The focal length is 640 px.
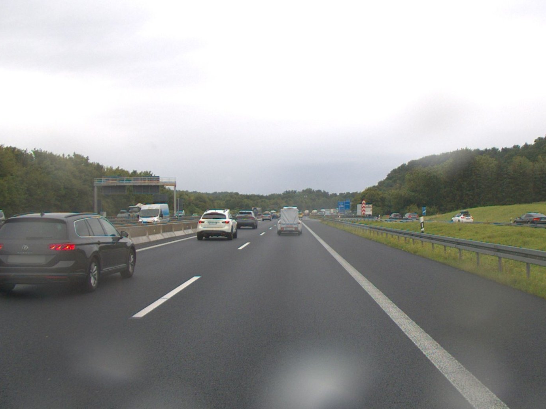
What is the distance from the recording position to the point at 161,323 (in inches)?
348

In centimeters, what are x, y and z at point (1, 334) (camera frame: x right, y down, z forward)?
(-341, 156, 825)

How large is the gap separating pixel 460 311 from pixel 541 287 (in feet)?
11.7

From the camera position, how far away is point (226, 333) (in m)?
8.33

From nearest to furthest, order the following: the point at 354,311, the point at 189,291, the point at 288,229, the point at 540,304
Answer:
the point at 354,311, the point at 540,304, the point at 189,291, the point at 288,229

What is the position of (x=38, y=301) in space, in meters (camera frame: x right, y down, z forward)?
(-3.88, 1.54, 10.86)

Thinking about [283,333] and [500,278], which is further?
[500,278]

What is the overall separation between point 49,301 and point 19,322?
1.78 m

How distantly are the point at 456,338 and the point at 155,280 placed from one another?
27.3 feet

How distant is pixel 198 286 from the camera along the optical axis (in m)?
13.4

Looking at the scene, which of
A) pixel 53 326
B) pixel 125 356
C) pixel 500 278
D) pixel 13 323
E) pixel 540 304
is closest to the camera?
pixel 125 356

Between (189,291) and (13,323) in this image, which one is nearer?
(13,323)

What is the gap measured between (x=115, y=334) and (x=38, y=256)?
3.01m

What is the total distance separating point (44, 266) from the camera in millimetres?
10759

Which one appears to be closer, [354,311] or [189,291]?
[354,311]

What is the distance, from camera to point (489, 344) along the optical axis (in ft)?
24.4

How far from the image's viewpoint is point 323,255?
23.4m

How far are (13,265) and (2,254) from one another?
0.88 feet

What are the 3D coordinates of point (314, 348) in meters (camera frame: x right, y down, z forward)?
(0.47, 1.56, 7.22)

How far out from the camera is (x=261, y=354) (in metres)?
6.94

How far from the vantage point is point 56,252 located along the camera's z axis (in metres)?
10.9

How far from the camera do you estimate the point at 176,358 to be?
22.5 feet

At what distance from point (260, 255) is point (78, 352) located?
16.4m
